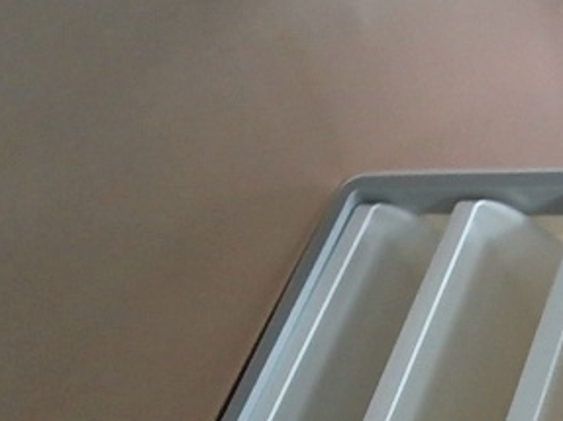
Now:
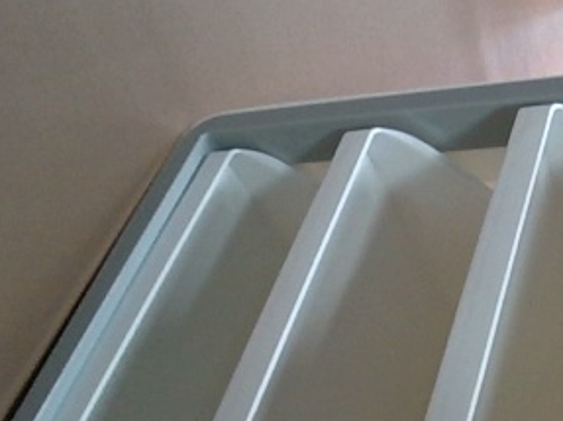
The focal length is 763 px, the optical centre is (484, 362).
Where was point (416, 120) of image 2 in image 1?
[511, 194]
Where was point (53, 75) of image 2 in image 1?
[254, 165]
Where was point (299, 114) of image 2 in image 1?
[422, 182]
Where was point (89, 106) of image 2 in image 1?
[275, 182]
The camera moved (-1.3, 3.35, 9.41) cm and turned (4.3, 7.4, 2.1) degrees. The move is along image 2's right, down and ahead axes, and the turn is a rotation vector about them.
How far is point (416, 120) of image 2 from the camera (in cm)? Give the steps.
In image 1: (511, 194)
Lens distortion: small
With the camera's turn undone = (511, 194) rotated by (-4.3, -7.4, -2.1) degrees = (407, 254)
Parallax in y = 254 - 120 = 134 px
Pixels from centre = 254 - 362 = -108 px
Depth = (focal length × move down - pixels from centre × move ahead) / parallax = (763 × 3.35 - (-108) × 9.41) / 134 = (2556.05 - (-1016.28)) / 134 = 3572.33 / 134 = 26.7 cm
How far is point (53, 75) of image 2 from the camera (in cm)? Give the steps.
In image 1: (254, 165)
Lens distortion: small
With the camera's turn undone = (254, 165) rotated by (-4.3, -7.4, -2.1) degrees = (140, 228)
Parallax in y = 228 - 75 = 153 px
Pixels from centre = 228 - 362 = -134 px
Depth = (focal length × move down - pixels from centre × move ahead) / parallax = (763 × 3.35 - (-134) × 9.41) / 153 = (2556.05 - (-1260.94)) / 153 = 3816.99 / 153 = 24.9 cm
